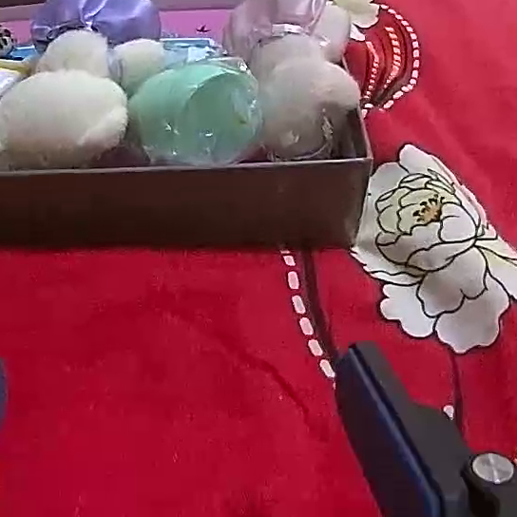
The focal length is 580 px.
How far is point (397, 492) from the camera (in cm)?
8.0
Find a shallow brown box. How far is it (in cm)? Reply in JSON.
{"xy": [262, 201], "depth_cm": 21.0}
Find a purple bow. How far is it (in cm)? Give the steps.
Pixel: (114, 12)
Edges: (30, 20), (156, 7)
Size in the image = sqrt((156 - 30)^2 + (20 - 7)^2) = 127 px
Physical size ≈ 5.8 cm
Distance from the camera = focal length * physical size / size in the image = 580 * 5.8 / 127 = 26.5 cm
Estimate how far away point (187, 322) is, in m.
0.196
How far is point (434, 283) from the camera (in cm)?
19.3
